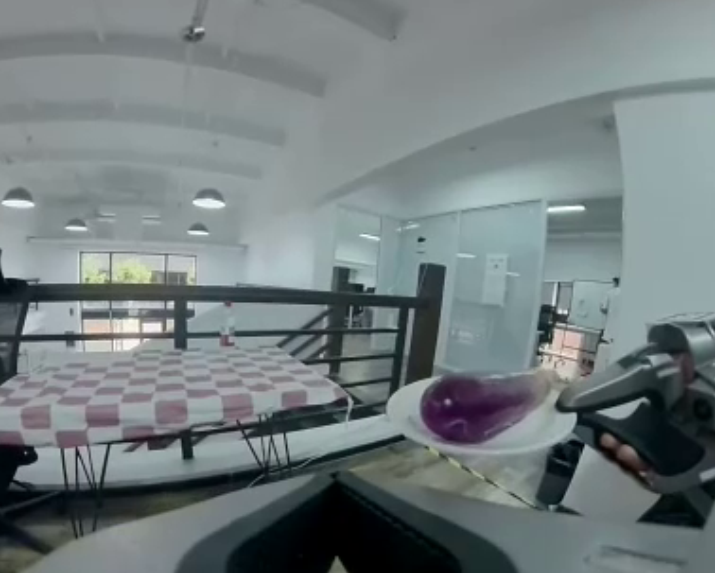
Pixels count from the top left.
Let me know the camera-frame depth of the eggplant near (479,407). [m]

Its depth is about 0.17 meters.

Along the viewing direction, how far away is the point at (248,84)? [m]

It's 3.56 meters away.

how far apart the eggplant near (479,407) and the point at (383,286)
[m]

5.30 meters or so.

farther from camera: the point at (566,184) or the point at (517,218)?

I'd go with the point at (517,218).

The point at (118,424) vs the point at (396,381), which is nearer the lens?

The point at (118,424) is in front.

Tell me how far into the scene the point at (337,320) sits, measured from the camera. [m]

Approximately 3.57 meters.

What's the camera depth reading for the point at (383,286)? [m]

Looks like 5.45 meters.

